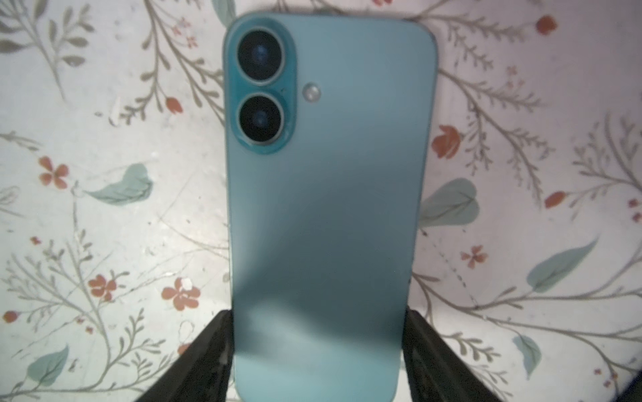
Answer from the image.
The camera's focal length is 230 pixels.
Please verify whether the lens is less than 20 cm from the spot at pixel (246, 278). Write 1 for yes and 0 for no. 1
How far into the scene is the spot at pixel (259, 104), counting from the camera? 7.7 cm.
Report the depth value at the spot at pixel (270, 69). 7.3 cm.
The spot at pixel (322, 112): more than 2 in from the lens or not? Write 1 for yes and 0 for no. 1
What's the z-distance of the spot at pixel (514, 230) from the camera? 9.6 cm.
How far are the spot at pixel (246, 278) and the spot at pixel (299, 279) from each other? 2.2 cm.
